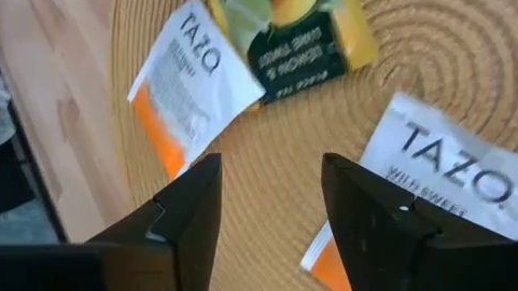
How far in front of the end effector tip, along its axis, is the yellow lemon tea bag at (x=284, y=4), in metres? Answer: 0.053
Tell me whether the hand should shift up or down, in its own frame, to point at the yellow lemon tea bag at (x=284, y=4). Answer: up
